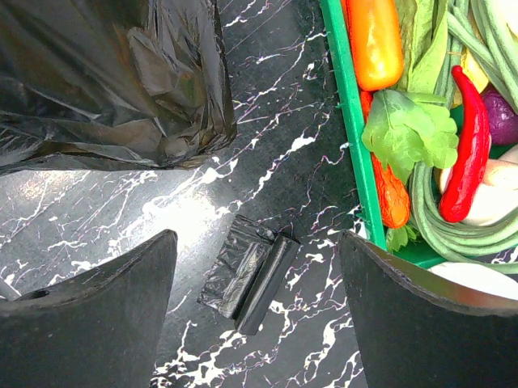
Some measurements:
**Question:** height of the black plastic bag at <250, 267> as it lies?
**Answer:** The black plastic bag at <250, 267> rises 0.024m from the table.

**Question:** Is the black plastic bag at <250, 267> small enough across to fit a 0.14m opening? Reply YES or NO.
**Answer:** YES

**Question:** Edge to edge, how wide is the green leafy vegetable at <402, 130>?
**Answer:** From the image, the width of the green leafy vegetable at <402, 130> is estimated at 0.084m.

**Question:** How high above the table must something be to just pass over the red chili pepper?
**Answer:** The top of the red chili pepper is 0.077m above the table.

